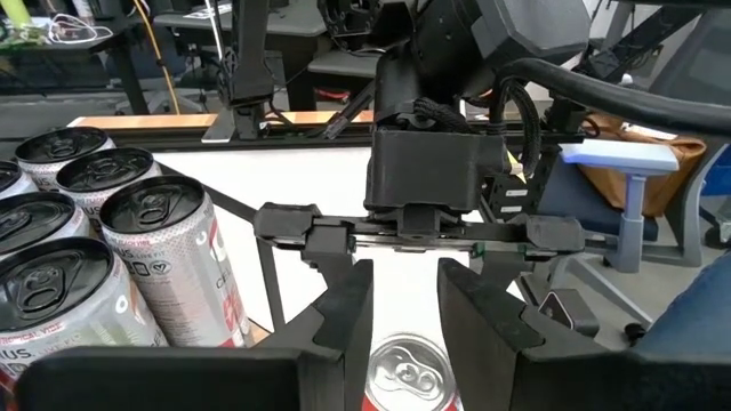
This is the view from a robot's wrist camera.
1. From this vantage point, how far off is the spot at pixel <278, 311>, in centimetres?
28 cm, roughly.
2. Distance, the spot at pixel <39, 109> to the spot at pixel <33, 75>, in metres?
Somewhere around 0.37 m.
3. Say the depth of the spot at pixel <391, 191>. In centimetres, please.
Looks like 17 cm.
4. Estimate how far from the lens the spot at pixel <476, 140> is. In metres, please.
Maybe 0.16 m.
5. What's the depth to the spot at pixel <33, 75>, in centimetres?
It's roughly 301 cm from the lens.
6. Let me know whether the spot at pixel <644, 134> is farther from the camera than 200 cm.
No
